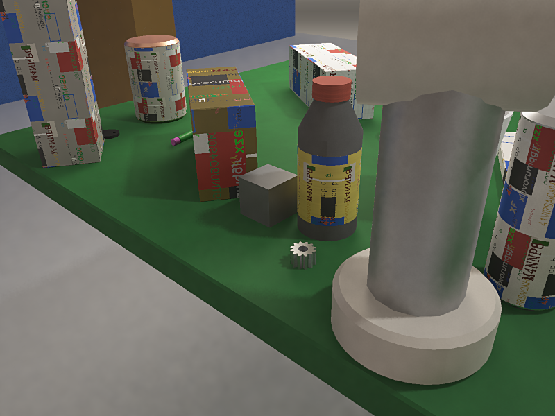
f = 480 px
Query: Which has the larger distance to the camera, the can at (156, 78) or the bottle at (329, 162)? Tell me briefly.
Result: That would be the can.
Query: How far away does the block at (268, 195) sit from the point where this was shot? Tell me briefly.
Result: Looks like 416 mm.
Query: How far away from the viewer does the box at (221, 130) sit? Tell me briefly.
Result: About 445 mm.
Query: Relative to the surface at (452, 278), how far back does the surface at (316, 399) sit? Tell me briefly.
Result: by 952 mm
